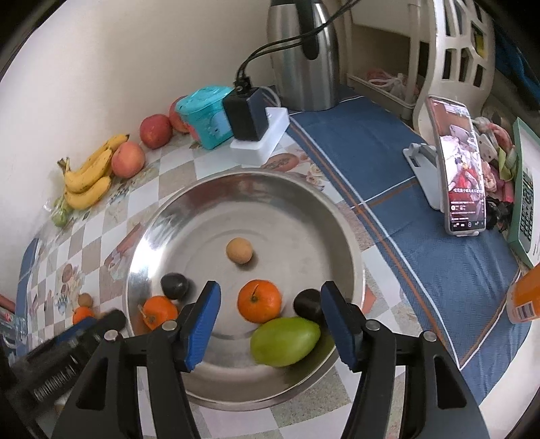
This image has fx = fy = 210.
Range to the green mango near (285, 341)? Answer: 13.1 cm
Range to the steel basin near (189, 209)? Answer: 23.3 cm
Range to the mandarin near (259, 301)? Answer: 15.3 cm
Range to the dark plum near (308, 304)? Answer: 15.4 cm
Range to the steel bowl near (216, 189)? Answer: 23.2 cm
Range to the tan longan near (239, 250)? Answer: 18.9 cm
